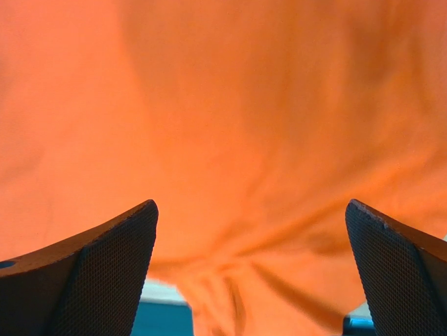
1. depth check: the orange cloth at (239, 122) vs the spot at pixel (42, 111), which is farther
spot at pixel (42, 111)
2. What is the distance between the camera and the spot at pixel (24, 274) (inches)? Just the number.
2.8
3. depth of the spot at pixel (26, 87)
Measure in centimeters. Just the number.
23.6
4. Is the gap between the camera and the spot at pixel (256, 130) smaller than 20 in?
yes
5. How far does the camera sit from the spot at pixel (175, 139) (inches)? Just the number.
8.9
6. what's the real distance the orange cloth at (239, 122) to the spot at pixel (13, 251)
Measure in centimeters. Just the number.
29.2
